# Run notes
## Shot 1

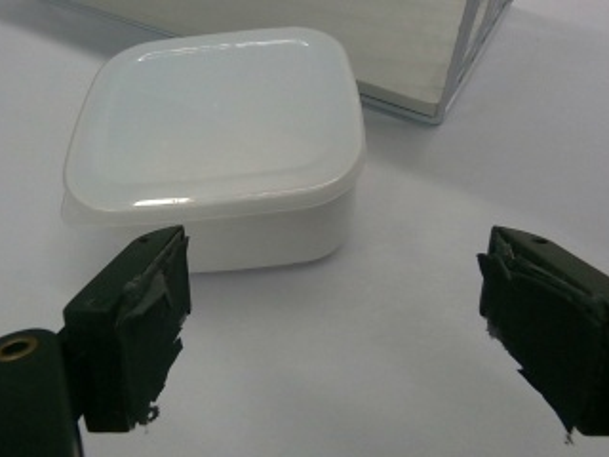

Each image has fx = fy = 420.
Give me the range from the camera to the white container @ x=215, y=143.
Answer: Maybe 17.2 centimeters.
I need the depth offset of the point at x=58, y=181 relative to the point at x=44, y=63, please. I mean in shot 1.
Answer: I'd say -7.0 centimeters.
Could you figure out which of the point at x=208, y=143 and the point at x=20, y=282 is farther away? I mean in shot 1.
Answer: The point at x=20, y=282 is farther.
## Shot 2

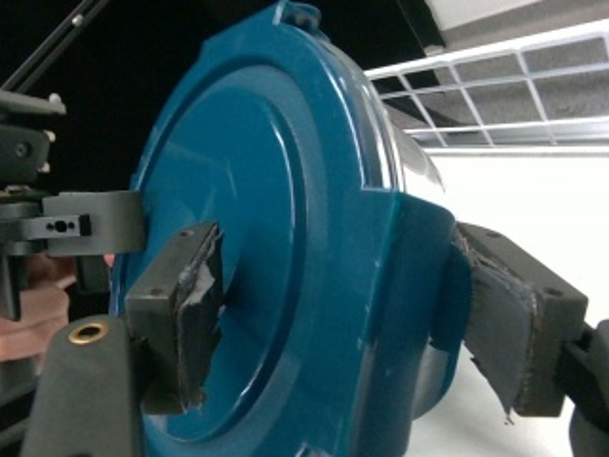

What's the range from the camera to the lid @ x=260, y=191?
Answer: About 9.3 centimeters from the camera.
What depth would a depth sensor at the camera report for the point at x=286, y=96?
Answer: Depth: 9.3 centimeters.
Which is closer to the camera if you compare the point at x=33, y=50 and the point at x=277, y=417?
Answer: The point at x=277, y=417, I think.
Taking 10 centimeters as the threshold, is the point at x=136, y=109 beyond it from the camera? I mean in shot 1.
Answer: yes
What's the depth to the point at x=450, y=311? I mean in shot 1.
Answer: Around 19.2 centimeters.
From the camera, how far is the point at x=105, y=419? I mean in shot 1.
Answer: 6.7 centimeters or so.
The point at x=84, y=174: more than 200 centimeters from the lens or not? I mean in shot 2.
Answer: no
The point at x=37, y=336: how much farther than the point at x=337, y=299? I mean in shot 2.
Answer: That's about 14.8 centimeters.
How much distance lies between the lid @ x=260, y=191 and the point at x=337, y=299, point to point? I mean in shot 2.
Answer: Best guess: 3.4 centimeters.
